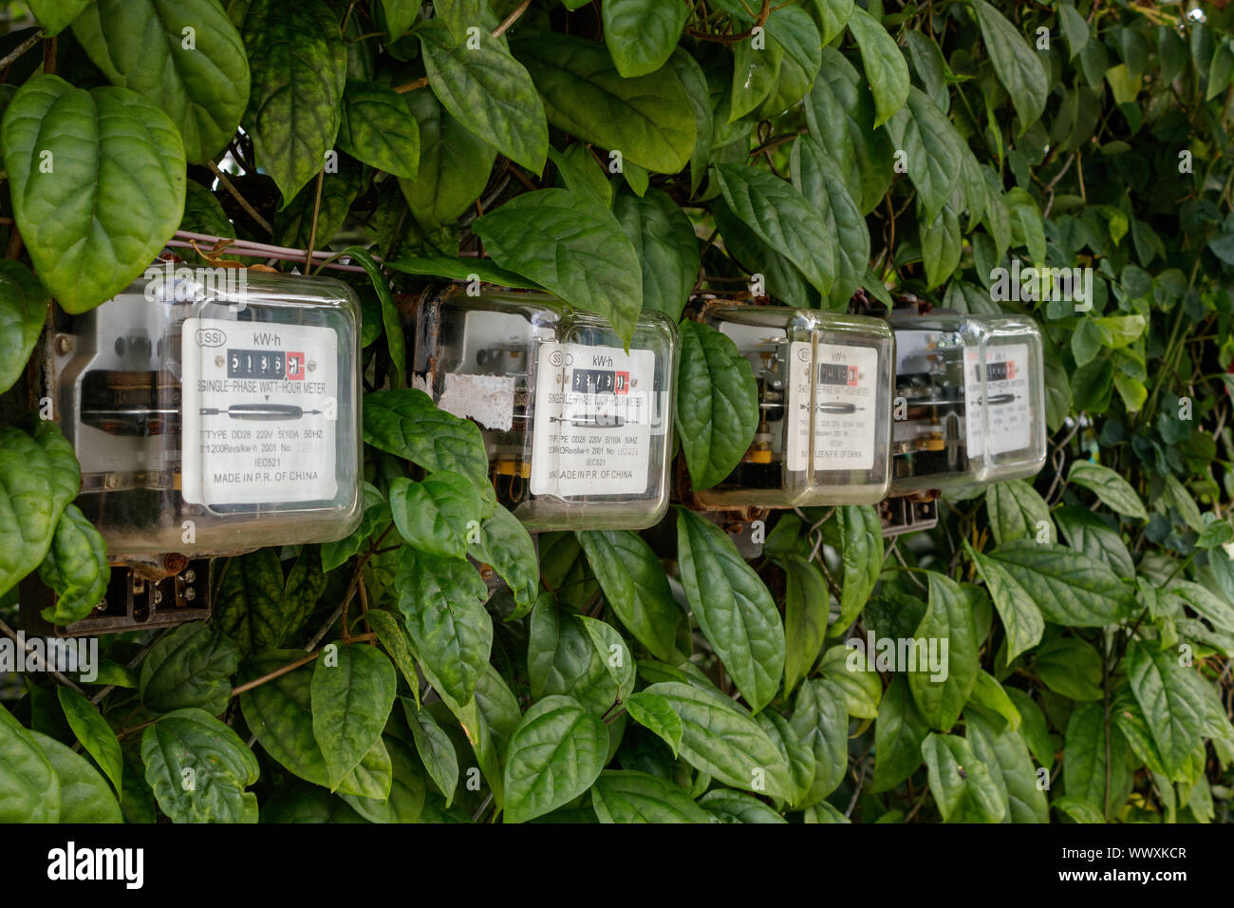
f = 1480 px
Operator: Does the width of the white label located at column 258, row 413 exceed 2 centimetres?
A: Yes B: No
Robot: A: Yes
Operator: Which sits in front relative to the camera, the green leaf located at column 732, row 607 or the clear plastic meter cover located at column 214, row 411?
A: the clear plastic meter cover B: the green leaf
Robot: A: the clear plastic meter cover
Operator: Is the breadth of the green leaf located at column 732, row 607 smaller than 2 centimetres?
A: No B: Yes
Robot: A: No
